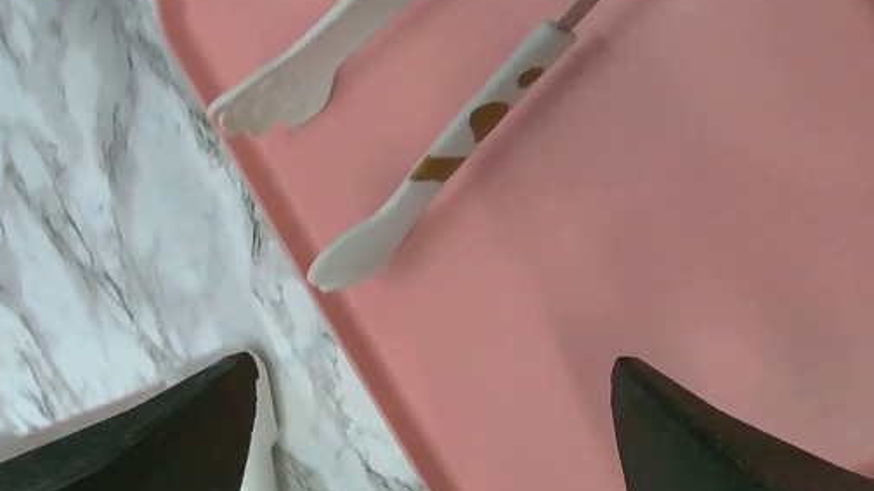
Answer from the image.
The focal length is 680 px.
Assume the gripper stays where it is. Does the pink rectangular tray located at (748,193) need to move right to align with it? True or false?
false
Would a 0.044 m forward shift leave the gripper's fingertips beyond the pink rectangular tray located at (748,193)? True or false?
false
